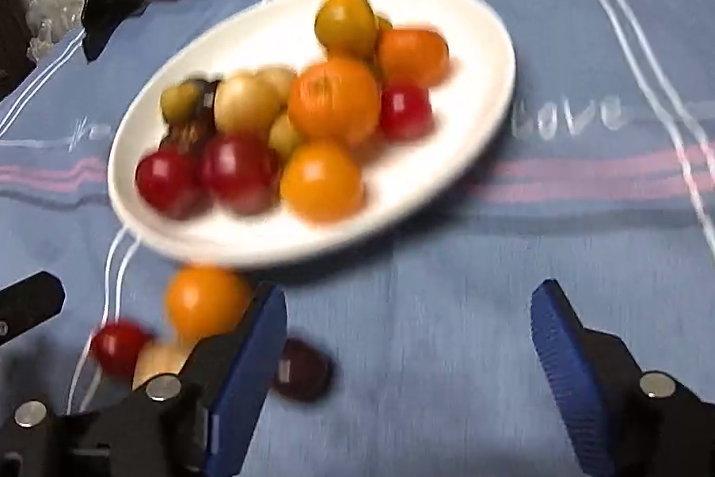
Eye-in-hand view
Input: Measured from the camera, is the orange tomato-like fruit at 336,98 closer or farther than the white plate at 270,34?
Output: closer
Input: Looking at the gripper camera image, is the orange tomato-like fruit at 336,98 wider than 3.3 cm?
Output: yes
